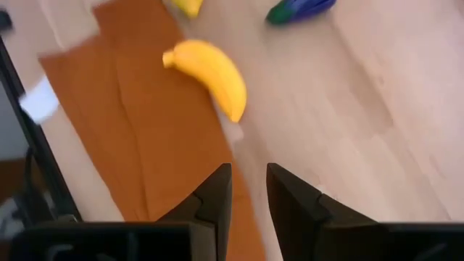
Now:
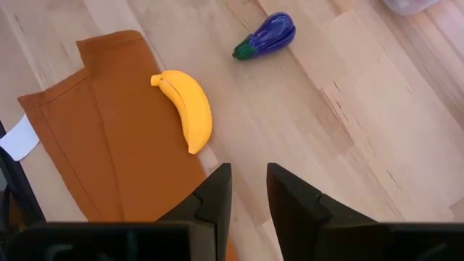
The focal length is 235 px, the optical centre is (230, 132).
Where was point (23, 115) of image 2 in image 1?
[44, 76]
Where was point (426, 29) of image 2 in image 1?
out of view
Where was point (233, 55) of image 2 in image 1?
[267, 18]
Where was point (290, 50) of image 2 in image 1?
[330, 15]
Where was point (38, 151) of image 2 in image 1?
[59, 115]
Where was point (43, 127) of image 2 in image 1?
[64, 90]
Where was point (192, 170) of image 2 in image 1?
[218, 144]
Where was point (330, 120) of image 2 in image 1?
[369, 97]
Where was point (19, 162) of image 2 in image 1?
[40, 125]
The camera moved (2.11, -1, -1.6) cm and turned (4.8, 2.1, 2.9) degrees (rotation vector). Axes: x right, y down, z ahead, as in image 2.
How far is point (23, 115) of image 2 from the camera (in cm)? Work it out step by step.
In image 1: (44, 76)
Lens distortion: small
Corrected for the turn = (44, 76) rotated by (-4.8, -2.1, -2.9) degrees = (30, 105)
Disparity in y = 105 − 115 = -10 px
Pixels from centre = 105 − 132 = -27 px
Depth = (focal length × move down − pixels from centre × move ahead) ÷ disparity = (235 × (-1) − (-27) × (-1.6)) ÷ (-10) = (-235 − 43.2) ÷ (-10) = -278.2 ÷ (-10) = 27.8 cm
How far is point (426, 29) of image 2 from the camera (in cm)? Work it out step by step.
In image 1: out of view, so can't triangulate
Depth ≈ 27.8 cm
